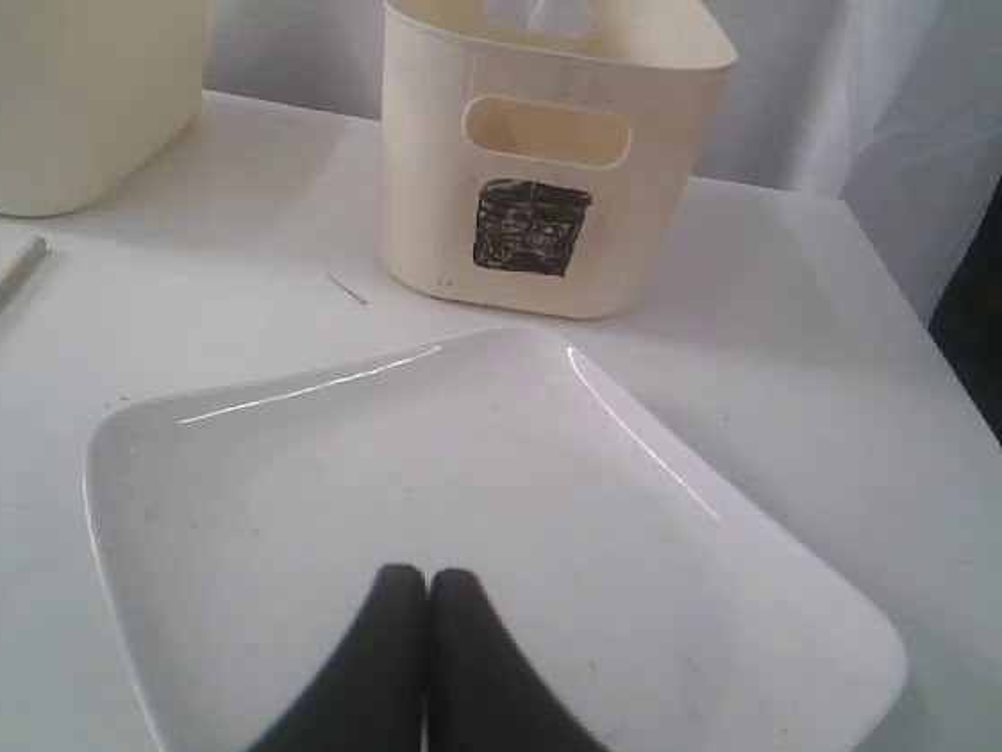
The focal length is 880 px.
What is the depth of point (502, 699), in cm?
8.3
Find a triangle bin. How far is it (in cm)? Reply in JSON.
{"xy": [20, 90], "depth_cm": 43.8}
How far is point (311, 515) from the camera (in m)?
0.346
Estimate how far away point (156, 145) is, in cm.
58.4
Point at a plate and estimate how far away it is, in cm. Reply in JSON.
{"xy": [576, 484], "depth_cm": 37.7}
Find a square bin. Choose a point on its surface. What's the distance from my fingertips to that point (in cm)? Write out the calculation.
Where the fingertips would meet: pixel (439, 635), depth ≈ 12.0 cm
Square bin: pixel (549, 163), depth ≈ 39.3 cm
Ahead = object depth − fingertip depth = 39.3 − 12.0 = 27.3 cm
Right of the fingertips ≈ 5.2 cm
Down from the fingertips ≈ -13.4 cm
Distance = √(ahead² + right² + down²) = √(27.3² + 5.2² + (-13.4)²) = 30.9 cm
